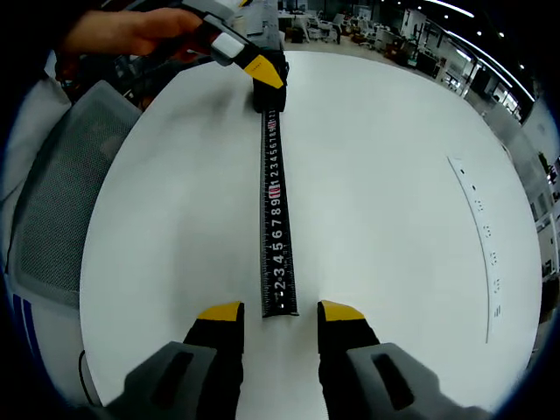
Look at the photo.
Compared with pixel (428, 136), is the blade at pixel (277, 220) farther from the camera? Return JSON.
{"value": false}

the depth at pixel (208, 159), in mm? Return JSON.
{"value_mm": 196}

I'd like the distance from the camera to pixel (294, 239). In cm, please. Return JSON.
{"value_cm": 15.6}

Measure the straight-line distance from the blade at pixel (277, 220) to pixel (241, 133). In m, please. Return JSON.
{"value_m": 0.135}

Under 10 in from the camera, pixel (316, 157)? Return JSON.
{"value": true}

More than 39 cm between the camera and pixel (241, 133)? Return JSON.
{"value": false}

